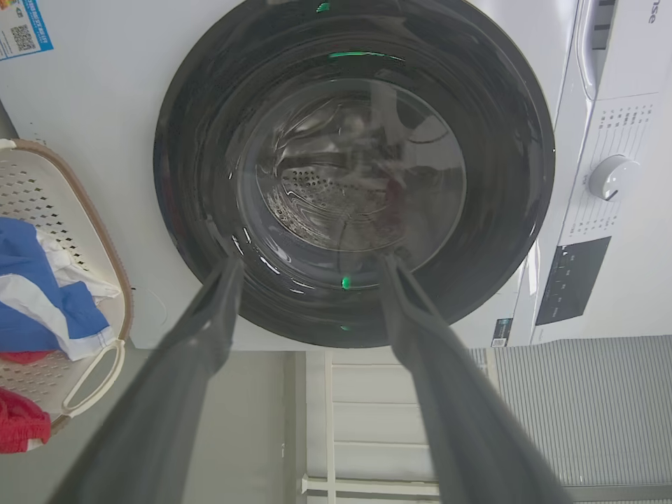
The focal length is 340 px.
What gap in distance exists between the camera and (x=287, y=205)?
1.734ft

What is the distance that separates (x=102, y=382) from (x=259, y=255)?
27.7 cm

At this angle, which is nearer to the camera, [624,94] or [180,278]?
[624,94]

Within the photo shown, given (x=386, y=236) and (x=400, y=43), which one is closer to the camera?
(x=400, y=43)

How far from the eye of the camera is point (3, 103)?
1.397ft

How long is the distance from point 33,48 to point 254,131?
0.288 meters

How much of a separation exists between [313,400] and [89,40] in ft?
6.461

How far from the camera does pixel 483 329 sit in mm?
583

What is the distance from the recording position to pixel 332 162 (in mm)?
485

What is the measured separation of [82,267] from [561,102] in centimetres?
65.8

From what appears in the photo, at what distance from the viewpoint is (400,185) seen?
0.485 meters

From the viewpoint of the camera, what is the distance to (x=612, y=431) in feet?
5.424

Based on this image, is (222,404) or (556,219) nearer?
(556,219)

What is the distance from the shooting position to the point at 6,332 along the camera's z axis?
358 millimetres

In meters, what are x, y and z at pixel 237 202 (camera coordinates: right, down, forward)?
(-0.141, -0.070, 0.482)

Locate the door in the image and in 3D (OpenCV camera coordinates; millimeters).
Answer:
(355, 176), at (27, -109, 493)

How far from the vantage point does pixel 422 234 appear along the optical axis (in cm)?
50.2

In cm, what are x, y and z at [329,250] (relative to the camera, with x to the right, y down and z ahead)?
(-1.2, -0.2, 56.6)
